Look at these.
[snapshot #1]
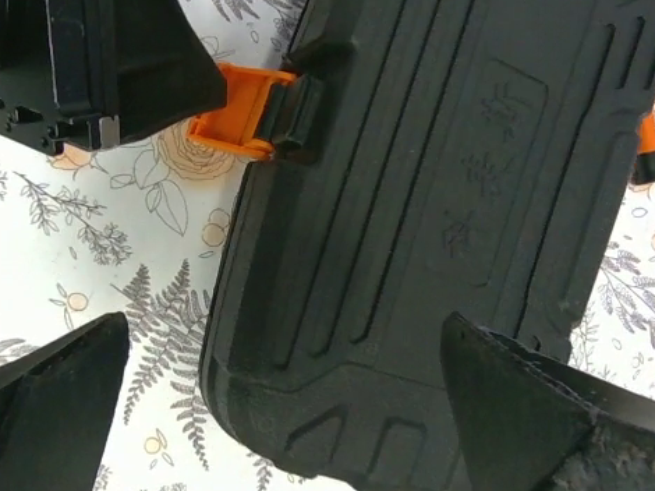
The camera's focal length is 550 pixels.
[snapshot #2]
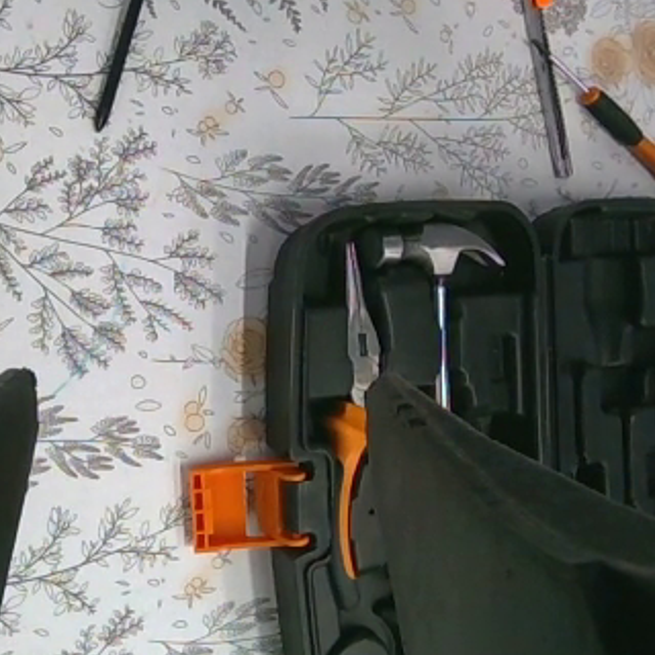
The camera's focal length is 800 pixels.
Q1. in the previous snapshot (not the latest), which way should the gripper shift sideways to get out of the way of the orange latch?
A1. right

